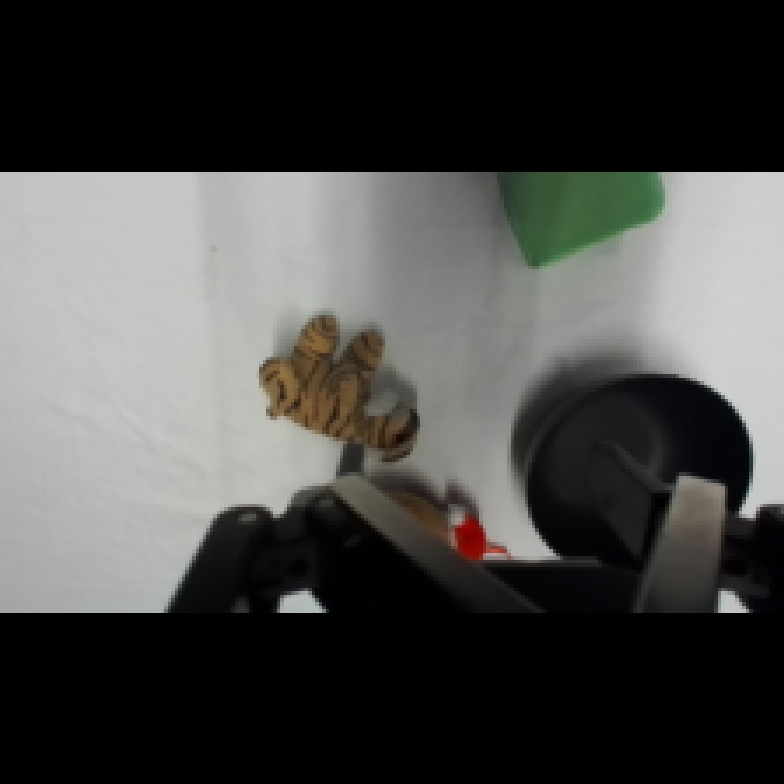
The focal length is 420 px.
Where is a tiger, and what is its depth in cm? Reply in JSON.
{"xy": [337, 393], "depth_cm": 32.0}
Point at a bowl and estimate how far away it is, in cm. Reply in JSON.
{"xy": [589, 428], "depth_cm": 38.3}
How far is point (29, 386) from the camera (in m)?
0.39
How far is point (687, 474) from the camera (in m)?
0.38
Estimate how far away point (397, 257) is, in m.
0.36
